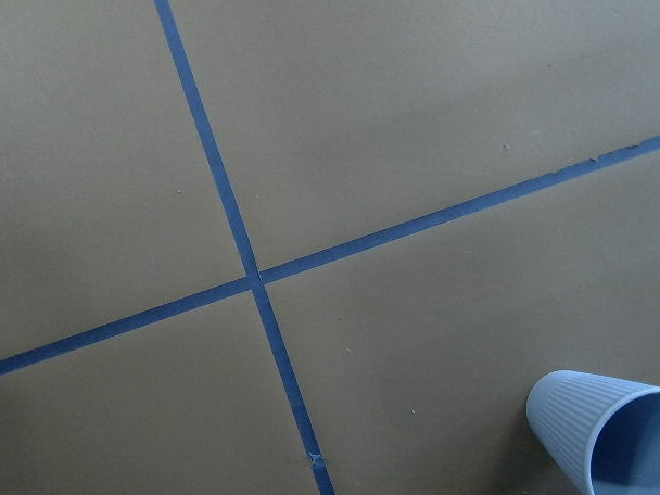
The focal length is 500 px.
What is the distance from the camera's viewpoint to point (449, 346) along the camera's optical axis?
36.7cm

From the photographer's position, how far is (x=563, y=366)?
14.48 inches

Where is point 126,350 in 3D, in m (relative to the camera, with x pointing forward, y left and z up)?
(0.362, 0.145, -0.073)

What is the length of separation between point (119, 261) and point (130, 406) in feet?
0.341

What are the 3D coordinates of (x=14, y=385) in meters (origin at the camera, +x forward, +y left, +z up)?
(0.359, 0.224, -0.098)

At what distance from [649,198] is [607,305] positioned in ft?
0.285

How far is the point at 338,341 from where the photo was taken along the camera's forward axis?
0.366 m

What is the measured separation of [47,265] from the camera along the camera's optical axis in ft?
1.193

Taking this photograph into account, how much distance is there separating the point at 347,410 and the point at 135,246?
0.194m

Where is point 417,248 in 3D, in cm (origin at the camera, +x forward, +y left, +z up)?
(37.0, -6.4, 0.0)

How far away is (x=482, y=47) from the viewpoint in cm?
37.8

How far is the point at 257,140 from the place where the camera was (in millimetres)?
371

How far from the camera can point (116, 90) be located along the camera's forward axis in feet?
1.217

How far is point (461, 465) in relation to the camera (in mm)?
363

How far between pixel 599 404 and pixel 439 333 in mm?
116

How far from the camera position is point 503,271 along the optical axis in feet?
1.214

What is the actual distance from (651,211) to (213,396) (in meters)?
0.350

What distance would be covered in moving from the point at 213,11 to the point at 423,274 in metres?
0.249
